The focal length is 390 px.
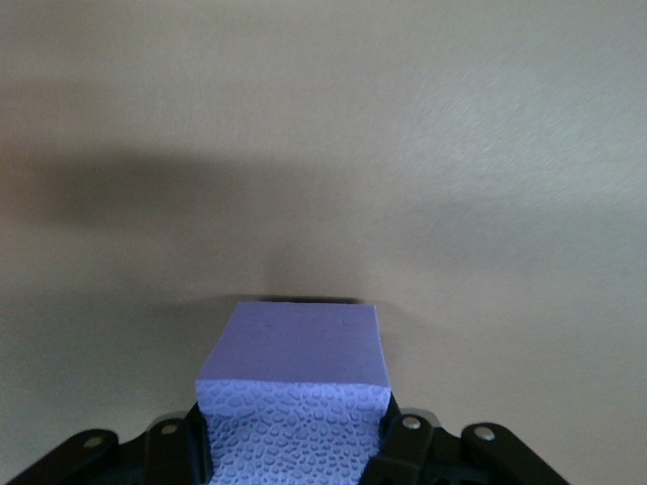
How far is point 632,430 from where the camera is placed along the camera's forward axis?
0.637 ft

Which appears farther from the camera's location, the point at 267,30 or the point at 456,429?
the point at 456,429

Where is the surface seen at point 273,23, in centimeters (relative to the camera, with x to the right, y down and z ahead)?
(-2.2, -9.3, 16.3)

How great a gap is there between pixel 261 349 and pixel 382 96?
4.52 inches

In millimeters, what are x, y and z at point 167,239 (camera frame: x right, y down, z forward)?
(-74, -2, 181)

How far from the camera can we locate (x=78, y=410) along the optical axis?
196 millimetres

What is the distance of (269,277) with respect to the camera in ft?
0.602

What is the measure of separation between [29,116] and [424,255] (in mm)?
188

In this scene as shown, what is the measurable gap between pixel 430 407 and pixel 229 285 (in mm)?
116

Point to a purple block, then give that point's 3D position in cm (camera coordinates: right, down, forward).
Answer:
[295, 388], at (-0.9, 4.3, 11.7)

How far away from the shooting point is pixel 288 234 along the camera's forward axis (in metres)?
0.180

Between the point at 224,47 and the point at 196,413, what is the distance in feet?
0.472

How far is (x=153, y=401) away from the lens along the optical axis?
0.629ft

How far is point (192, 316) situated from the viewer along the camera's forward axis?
18.6 cm

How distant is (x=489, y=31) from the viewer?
162 mm

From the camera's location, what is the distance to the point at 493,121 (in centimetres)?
16.8

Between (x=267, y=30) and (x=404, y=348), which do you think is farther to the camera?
(x=404, y=348)

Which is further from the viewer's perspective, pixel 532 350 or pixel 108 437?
pixel 532 350

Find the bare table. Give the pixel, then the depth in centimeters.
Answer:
[475,181], 17.3 centimeters
